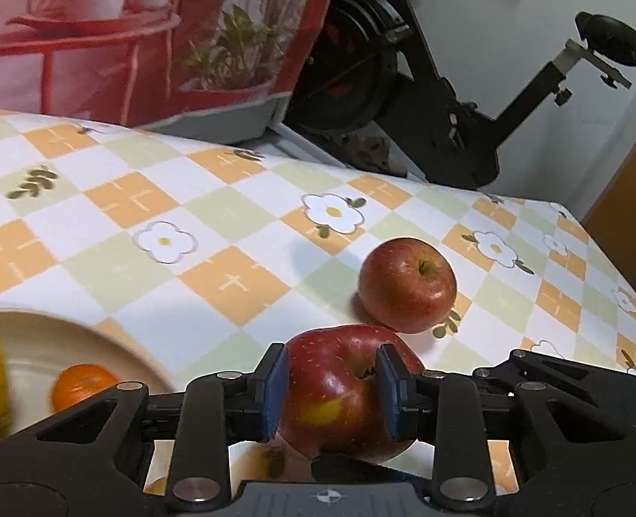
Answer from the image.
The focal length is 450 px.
Q: Where in the image do you see a dark red apple, and how far from the camera (in centimetres)?
A: x=339, y=394, 15.4 centimetres
Q: Is there a cream plate in view? (yes/no)
A: yes
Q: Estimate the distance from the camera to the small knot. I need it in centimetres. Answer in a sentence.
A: This image doesn't seem to have a small knot in it.
